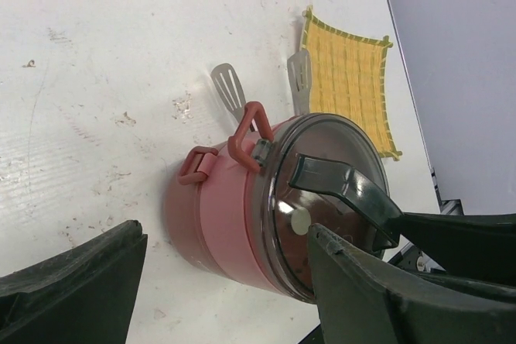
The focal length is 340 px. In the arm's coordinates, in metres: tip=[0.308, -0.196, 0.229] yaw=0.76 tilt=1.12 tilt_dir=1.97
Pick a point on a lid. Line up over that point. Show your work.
Lid: pixel (322, 135)
Where the gripper would land: (103, 228)
Error right in the picture ≈ 0.105 m
Error up in the picture ≈ 0.067 m
Picture right, in the arm's axes = (cos(yaw), sin(yaw)) = (cos(0.76), sin(0.76)) = (0.725, 0.689)
Picture up, in the arm's axes = (-sin(yaw), cos(yaw)) = (-0.689, 0.725)
Move = error right × picture right + error up × picture up = 0.105 × (0.725, 0.689) + 0.067 × (-0.689, 0.725) = (0.030, 0.121) m
Target = tip + move = (0.308, -0.196) + (0.030, 0.121) = (0.338, -0.075) m
Length of the move = √(0.030² + 0.121²) = 0.125 m
Lined up before moving (within 0.02 m)? 0.125 ≥ 0.02, so no
